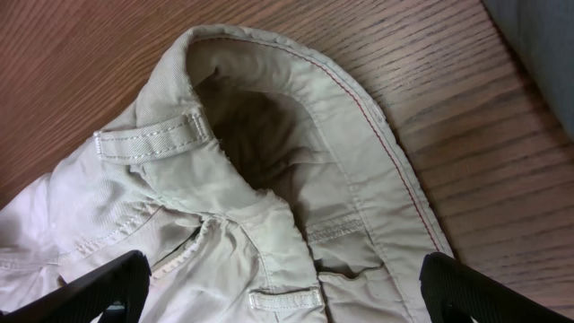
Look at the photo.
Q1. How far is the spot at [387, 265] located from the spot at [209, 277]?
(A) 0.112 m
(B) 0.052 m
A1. A

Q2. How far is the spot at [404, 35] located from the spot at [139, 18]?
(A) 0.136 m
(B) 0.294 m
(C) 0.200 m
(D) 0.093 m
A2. C

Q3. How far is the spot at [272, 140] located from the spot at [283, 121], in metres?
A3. 0.015 m

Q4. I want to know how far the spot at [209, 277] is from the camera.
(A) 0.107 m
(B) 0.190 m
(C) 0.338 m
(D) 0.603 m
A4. B

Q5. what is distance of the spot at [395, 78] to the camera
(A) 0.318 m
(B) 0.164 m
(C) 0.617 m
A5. B

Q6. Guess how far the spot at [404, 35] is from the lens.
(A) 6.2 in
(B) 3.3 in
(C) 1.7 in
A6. A

